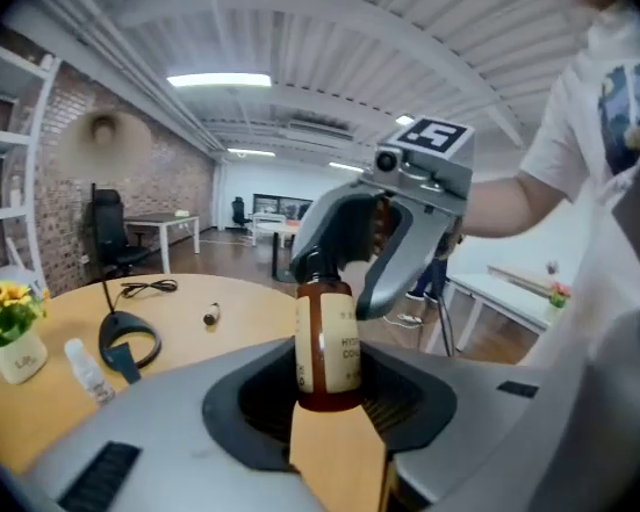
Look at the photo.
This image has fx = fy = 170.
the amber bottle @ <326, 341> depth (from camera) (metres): 0.08
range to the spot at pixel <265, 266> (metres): 3.07
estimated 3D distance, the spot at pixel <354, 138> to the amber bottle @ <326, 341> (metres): 4.92
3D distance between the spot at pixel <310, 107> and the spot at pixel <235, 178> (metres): 3.79
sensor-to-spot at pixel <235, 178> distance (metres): 5.05
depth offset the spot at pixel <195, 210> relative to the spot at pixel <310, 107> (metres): 1.83
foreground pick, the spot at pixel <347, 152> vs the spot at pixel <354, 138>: spot at pixel <354, 138>
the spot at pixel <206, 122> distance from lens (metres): 3.01
